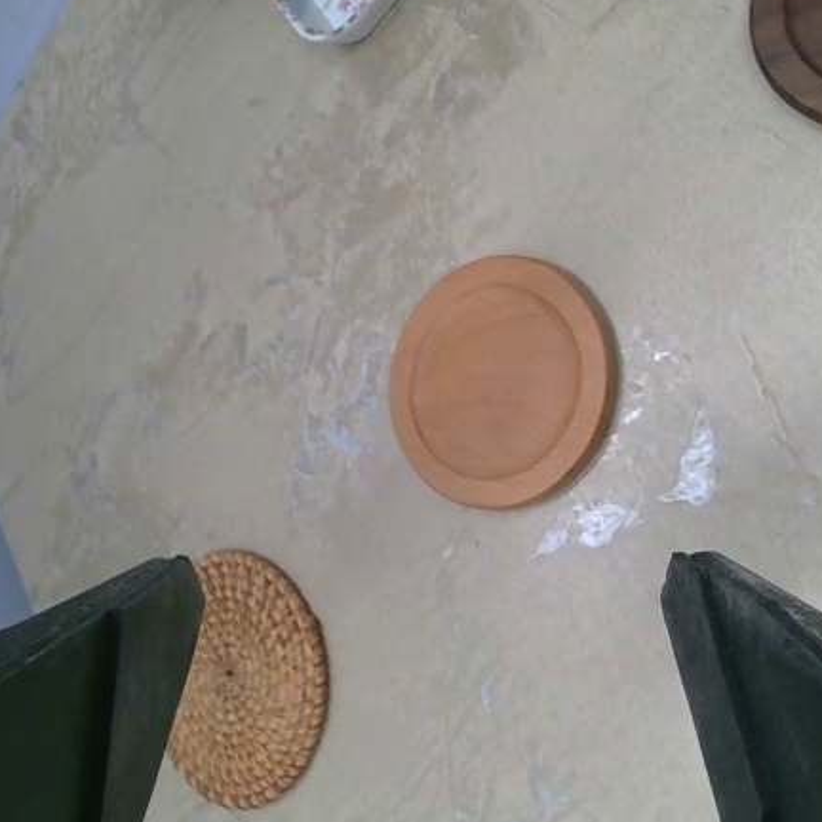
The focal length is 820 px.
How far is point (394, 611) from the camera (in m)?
0.31
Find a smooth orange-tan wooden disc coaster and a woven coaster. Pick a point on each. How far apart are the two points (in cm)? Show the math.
Smooth orange-tan wooden disc coaster: pixel (503, 387), depth ≈ 28.7 cm
Woven coaster: pixel (250, 716), depth ≈ 34.1 cm
Gap in the image plane ≈ 17.0 cm
Depth gap = 34.1 - 28.7 = 5.4 cm
Straight-line distance = √(gap in the image plane² + depth gap²) = √(17.0² + 5.4²) = 17.8 cm
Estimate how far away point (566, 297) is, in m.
0.28
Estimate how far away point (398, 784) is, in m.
0.31
